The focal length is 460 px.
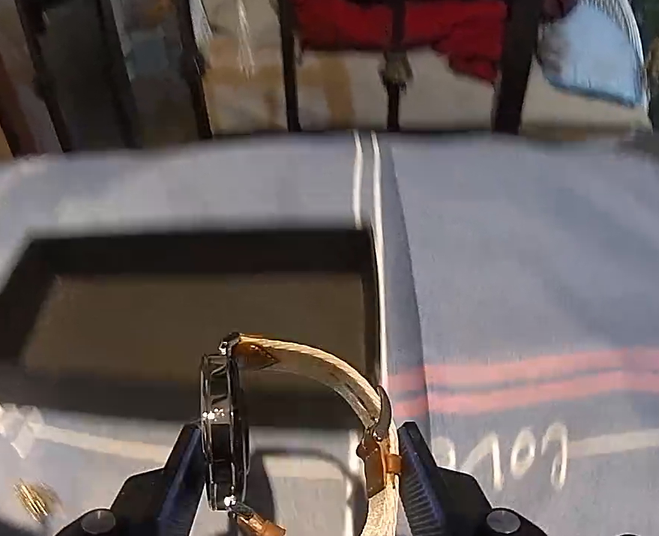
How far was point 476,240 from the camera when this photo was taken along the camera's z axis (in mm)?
265

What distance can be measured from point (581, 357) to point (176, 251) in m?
0.22

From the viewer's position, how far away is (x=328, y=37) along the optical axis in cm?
86.7

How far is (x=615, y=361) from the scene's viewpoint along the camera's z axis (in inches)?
7.98

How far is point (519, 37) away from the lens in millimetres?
385

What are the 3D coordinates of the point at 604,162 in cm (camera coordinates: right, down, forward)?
(22.3, -9.1, 32.2)

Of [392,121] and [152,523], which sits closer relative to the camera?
[152,523]

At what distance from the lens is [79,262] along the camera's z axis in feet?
0.82

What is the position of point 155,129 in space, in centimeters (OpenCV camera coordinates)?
(-54.0, -45.2, 135.3)

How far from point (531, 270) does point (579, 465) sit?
115 mm

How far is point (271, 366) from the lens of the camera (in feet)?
0.46

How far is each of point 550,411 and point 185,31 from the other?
491mm

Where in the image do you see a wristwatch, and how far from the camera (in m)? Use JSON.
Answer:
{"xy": [299, 467], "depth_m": 0.183}

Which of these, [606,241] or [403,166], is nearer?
[606,241]

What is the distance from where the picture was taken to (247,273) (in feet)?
0.83

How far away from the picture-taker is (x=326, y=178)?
0.32 meters

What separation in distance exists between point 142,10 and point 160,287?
1.59 meters

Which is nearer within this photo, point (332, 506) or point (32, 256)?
point (332, 506)
